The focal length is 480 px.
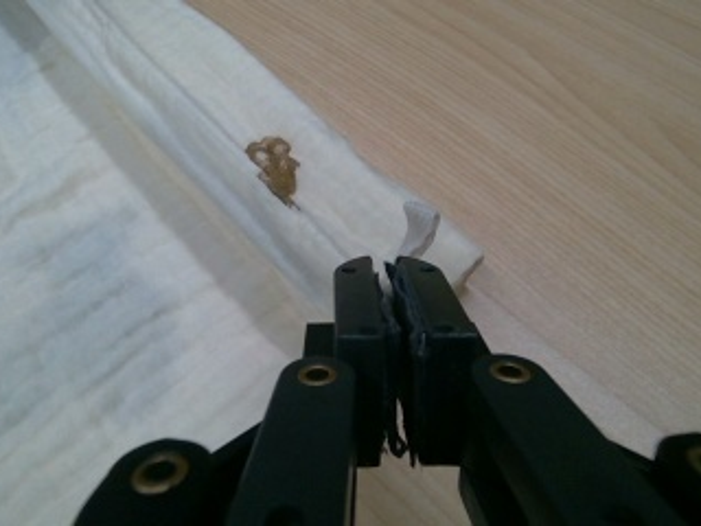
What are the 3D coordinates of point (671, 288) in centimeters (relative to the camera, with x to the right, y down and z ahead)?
(10.3, 0.8, 15.4)

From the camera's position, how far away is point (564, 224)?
0.17 meters

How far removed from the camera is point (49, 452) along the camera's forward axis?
13.0 cm

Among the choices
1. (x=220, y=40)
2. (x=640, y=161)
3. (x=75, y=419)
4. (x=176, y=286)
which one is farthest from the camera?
(x=220, y=40)

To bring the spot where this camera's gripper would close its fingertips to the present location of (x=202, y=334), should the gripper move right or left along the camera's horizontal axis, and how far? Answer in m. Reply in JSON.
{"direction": "left", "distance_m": 0.053}

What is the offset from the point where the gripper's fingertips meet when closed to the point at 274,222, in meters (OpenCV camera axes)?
(-0.030, -0.019, 0.033)

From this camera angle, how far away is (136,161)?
182 mm

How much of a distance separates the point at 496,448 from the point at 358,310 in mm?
31

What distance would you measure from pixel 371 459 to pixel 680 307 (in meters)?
0.13

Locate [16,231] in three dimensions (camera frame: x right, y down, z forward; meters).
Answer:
(-0.119, -0.011, 0.166)

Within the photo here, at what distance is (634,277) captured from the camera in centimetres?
15.6

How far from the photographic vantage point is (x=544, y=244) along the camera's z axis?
0.16 meters

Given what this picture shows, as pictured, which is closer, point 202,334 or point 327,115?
point 202,334

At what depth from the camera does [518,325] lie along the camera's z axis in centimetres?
14.8

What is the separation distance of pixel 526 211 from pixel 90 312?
0.15 meters

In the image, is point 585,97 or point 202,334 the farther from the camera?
point 585,97

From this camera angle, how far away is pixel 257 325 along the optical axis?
14.6cm

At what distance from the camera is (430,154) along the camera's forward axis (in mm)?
182

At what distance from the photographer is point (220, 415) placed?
0.443 ft

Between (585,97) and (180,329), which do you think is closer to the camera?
(180,329)

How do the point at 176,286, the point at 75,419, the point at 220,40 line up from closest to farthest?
the point at 75,419, the point at 176,286, the point at 220,40

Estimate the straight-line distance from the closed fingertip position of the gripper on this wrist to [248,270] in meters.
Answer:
0.06

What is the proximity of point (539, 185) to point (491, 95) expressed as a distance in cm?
4.8

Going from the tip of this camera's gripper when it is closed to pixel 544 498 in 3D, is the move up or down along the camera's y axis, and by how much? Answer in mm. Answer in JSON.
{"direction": "down", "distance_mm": 18}

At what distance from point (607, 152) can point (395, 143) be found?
8.1 centimetres

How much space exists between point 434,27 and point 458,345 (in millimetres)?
192

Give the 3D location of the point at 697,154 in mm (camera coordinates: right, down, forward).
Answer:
(132, -41, 181)
